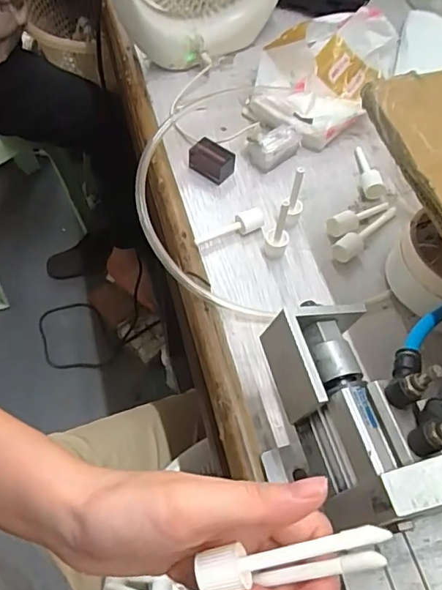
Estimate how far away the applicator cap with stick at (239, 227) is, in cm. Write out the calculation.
Opposite edges: (196, 241), (264, 218)
Actual size ≈ 6.3 cm
Apparent size = sqrt((264 - 196)^2 + (241 - 218)^2) = 72 px
Focal length ≈ 530 px
Distance = focal length * actual size / apparent size = 530 * 6.3 / 72 = 46.4 cm
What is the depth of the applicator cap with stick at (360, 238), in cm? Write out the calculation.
Opposite edges: (332, 259), (395, 212)
Actual size ≈ 6.7 cm
Apparent size = sqrt((395 - 332)^2 + (259 - 212)^2) = 79 px
Distance = focal length * actual size / apparent size = 530 * 6.7 / 79 = 44.9 cm
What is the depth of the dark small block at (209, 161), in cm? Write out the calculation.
Opposite edges: (190, 147), (232, 174)
Actual size ≈ 4.7 cm
Apparent size = sqrt((232 - 190)^2 + (174 - 147)^2) = 50 px
Distance = focal length * actual size / apparent size = 530 * 4.7 / 50 = 49.8 cm
